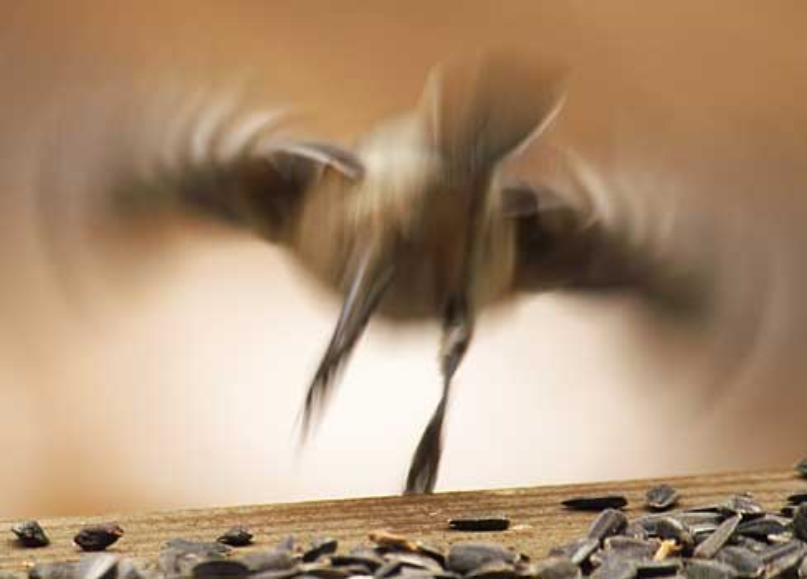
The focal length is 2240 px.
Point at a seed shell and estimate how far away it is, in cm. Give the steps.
Location: (596, 502)
Opposite edges: (561, 503), (627, 500)
Apparent size = sqrt((627 - 561)**2 + (503 - 500)**2) = 66 px
True size ~ 1.1 cm
Depth = focal length * true size / apparent size = 2240 * 1.1 / 66 = 37.3 cm
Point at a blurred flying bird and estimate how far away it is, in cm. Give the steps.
Location: (405, 210)
Opposite edges: (48, 205), (688, 285)
Apparent size = sqrt((688 - 48)**2 + (285 - 205)**2) = 645 px
True size ~ 12.6 cm
Depth = focal length * true size / apparent size = 2240 * 12.6 / 645 = 43.8 cm
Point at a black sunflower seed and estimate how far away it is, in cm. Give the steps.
Location: (477, 555)
Opposite edges: (447, 558), (515, 553)
Apparent size = sqrt((515 - 447)**2 + (558 - 553)**2) = 68 px
True size ~ 1.1 cm
Depth = focal length * true size / apparent size = 2240 * 1.1 / 68 = 36.2 cm
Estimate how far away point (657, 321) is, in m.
0.46
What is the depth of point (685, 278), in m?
0.45
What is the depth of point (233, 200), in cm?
44.0
